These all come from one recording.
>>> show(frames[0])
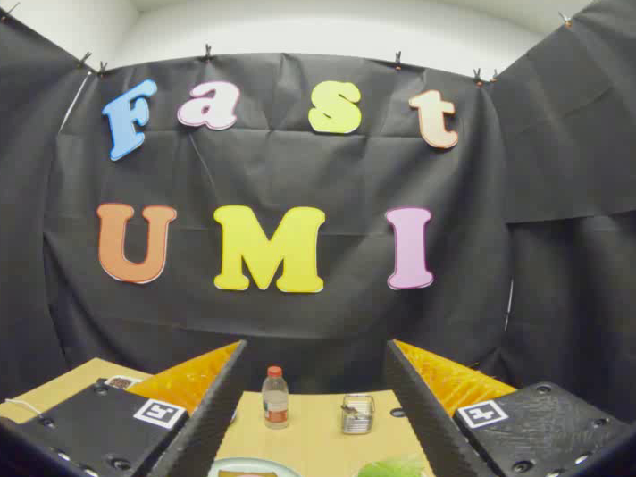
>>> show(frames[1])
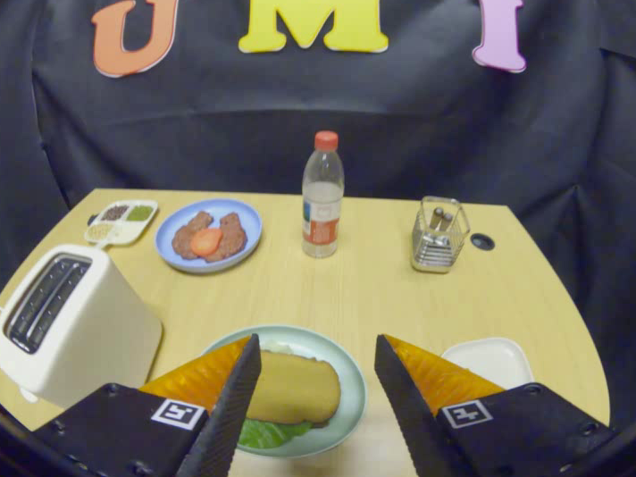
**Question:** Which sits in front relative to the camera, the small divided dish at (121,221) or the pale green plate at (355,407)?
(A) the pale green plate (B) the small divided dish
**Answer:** A

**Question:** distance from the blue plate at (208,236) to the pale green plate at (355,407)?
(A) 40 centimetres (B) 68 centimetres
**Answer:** A

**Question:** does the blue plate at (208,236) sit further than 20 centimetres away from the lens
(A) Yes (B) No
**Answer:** A

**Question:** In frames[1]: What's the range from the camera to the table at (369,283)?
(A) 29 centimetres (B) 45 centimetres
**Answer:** B

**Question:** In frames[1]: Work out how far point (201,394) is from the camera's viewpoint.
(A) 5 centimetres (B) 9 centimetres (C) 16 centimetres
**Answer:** B

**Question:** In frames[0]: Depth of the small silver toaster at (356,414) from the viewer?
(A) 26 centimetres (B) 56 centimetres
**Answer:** B

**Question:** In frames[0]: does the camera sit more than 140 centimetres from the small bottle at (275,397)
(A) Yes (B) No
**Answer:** B

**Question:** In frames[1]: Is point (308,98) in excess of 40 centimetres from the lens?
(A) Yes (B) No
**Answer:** A

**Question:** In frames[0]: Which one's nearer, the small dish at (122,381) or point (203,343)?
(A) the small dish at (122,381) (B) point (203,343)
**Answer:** A

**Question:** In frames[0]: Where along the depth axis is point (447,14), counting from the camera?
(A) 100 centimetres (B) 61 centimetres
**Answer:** A

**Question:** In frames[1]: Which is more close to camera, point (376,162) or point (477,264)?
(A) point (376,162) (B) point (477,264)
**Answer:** B

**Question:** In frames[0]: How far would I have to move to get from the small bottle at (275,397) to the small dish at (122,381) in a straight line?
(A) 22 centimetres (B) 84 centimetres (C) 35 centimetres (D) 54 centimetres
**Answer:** D

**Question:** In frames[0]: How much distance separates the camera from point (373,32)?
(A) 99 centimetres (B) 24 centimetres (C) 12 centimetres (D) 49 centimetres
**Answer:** A

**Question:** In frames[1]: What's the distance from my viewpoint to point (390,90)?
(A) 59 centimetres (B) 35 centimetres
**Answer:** A

